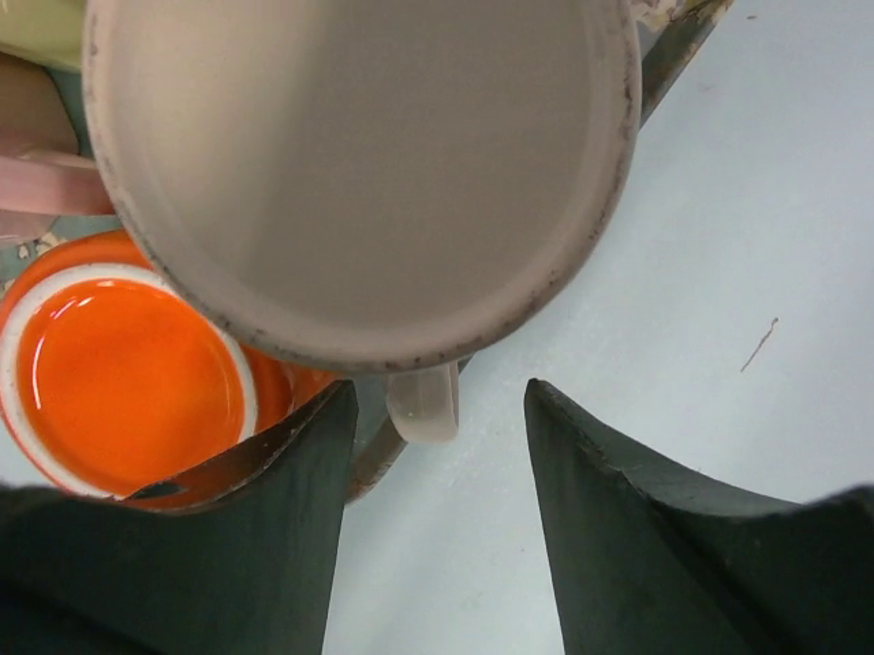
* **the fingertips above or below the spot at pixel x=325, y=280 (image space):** below
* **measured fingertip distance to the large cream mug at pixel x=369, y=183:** 81 millimeters
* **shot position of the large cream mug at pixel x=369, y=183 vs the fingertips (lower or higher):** higher
